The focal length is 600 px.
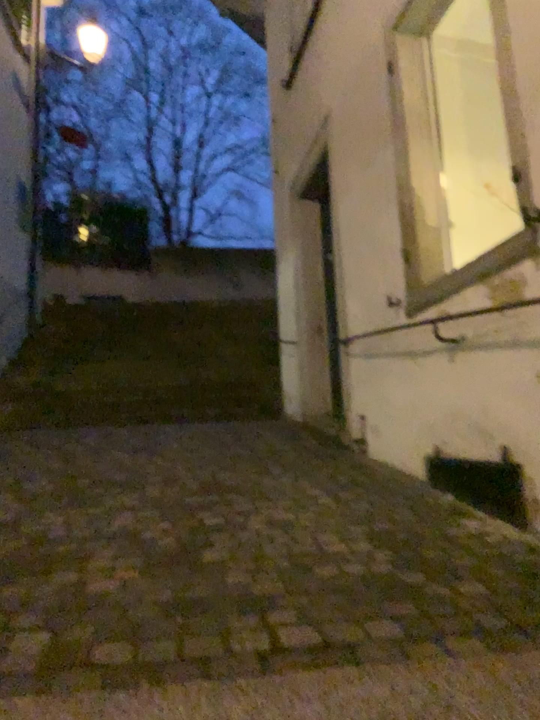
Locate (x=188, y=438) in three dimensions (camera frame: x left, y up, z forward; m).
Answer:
(0.66, -0.71, 4.96)

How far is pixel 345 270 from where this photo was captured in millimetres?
4418

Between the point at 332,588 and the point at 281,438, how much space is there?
309 cm

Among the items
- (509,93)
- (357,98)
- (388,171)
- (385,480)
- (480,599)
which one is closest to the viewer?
(480,599)

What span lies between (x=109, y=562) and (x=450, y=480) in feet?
5.36

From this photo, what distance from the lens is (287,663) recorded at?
1.34 m

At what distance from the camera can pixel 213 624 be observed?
1.55 m

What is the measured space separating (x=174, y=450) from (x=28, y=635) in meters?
2.97

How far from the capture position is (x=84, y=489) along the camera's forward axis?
128 inches

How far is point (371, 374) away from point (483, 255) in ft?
5.32

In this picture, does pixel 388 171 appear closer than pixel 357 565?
No

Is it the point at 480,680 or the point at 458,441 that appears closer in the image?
the point at 480,680

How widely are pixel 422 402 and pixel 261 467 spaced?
111 cm

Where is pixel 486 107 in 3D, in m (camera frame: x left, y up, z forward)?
(-1.30, 1.46, 3.60)

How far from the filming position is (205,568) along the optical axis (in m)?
1.98

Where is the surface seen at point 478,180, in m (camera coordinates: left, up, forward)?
(-1.19, 0.98, 3.43)

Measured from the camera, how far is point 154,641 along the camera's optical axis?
57.7 inches

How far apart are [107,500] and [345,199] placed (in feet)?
8.82

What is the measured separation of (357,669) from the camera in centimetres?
130

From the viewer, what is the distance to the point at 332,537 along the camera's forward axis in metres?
2.26

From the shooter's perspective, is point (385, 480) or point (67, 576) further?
point (385, 480)

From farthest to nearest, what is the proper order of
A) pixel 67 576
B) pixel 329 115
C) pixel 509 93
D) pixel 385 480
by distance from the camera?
pixel 329 115 > pixel 385 480 > pixel 509 93 > pixel 67 576

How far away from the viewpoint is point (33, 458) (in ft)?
14.8
